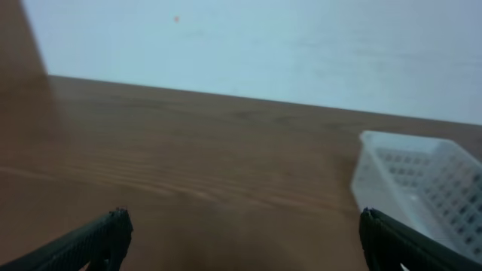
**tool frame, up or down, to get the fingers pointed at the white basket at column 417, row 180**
Move down.

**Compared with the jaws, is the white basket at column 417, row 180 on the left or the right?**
Pretty sure it's right.

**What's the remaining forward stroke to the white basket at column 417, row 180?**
Close to 0.217m.

